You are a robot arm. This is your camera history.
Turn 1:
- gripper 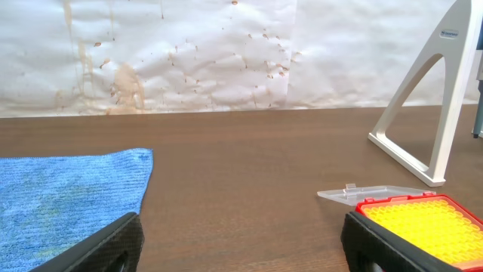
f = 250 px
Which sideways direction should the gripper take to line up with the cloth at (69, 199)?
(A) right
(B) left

B

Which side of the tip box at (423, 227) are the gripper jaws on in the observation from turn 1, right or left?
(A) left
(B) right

A

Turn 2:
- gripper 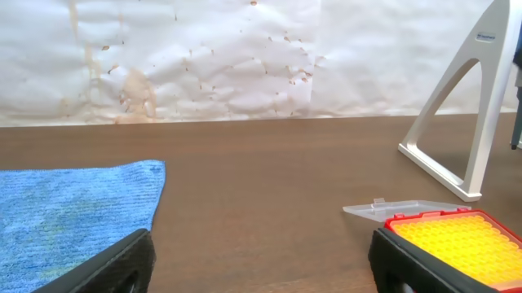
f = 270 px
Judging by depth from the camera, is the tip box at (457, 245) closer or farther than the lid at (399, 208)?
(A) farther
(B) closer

B

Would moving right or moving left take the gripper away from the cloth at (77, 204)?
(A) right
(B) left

A

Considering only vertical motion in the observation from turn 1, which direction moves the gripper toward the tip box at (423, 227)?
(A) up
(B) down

B

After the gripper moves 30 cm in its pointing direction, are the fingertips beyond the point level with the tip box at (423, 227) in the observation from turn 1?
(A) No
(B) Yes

B

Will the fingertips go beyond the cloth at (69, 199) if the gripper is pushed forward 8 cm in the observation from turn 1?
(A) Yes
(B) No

B

